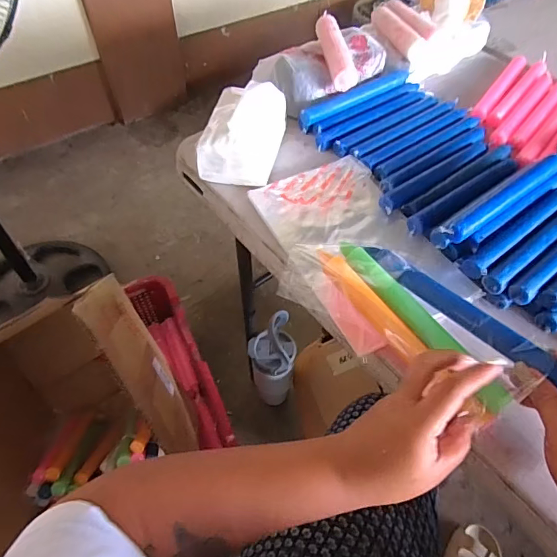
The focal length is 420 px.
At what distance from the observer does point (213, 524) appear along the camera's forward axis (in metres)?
0.299

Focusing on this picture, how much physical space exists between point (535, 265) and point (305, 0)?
2.090 metres

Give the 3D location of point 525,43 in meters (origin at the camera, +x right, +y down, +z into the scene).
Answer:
(0.460, -0.437, 0.787)

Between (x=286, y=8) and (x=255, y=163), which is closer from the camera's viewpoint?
(x=255, y=163)

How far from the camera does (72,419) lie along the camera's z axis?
884mm

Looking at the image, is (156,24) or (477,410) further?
(156,24)

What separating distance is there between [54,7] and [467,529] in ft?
6.442

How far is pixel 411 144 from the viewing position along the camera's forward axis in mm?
580

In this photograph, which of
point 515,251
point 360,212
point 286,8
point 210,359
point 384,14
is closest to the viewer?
point 515,251

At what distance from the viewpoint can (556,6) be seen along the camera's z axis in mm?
856

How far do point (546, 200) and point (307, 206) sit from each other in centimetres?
27.9

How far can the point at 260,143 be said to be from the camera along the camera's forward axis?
552mm

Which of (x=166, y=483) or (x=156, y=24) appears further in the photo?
(x=156, y=24)

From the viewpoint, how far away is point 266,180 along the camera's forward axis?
1.807 ft

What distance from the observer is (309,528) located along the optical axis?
45.6cm

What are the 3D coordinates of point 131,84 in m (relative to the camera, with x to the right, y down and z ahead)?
(-0.628, -0.832, 1.811)

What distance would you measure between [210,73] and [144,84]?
13.29 inches

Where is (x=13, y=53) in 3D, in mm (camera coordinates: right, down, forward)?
(-921, -781, 1471)

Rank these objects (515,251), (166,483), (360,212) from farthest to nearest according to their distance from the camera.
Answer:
(360,212) > (515,251) > (166,483)

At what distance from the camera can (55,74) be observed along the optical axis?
1630mm

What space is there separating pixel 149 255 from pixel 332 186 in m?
1.058

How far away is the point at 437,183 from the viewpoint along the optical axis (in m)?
0.540

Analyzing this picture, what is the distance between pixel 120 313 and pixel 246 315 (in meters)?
0.250
